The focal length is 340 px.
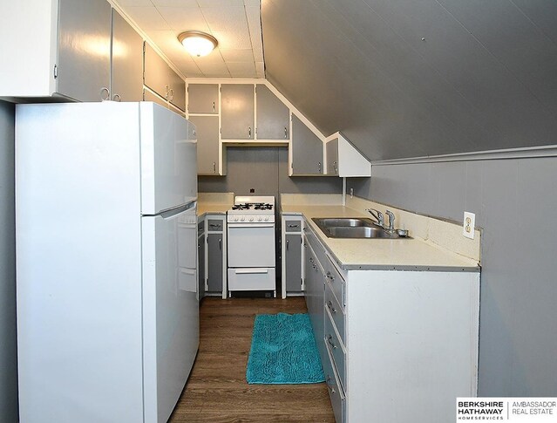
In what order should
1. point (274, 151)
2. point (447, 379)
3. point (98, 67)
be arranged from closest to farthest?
point (447, 379)
point (98, 67)
point (274, 151)

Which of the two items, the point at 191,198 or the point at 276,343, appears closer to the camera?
the point at 191,198

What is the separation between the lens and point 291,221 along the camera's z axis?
3.73 m

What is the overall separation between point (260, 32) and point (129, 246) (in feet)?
6.49

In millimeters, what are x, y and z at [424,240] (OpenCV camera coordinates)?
(888, 174, 2042)

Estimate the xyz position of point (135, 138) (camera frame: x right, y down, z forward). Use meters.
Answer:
(-0.66, -0.34, 1.56)

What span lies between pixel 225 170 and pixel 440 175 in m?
2.88

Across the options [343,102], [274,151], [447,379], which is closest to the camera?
[447,379]

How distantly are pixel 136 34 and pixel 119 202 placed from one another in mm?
1610

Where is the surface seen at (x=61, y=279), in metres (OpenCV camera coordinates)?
(-1.03, 0.32, 1.59)

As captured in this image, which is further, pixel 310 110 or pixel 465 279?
pixel 310 110

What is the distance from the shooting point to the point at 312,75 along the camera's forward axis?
8.37ft

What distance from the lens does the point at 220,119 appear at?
153 inches

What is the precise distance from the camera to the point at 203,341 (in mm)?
2708

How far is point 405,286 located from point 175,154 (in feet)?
4.48

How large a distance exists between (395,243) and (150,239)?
4.48 feet

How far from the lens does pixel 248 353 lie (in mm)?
2509

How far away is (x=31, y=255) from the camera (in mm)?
1589

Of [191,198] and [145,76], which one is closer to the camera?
[191,198]

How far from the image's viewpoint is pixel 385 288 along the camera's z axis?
1.47m

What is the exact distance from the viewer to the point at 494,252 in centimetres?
138

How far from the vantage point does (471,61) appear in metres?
1.05

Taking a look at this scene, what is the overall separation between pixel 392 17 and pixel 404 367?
1407 millimetres
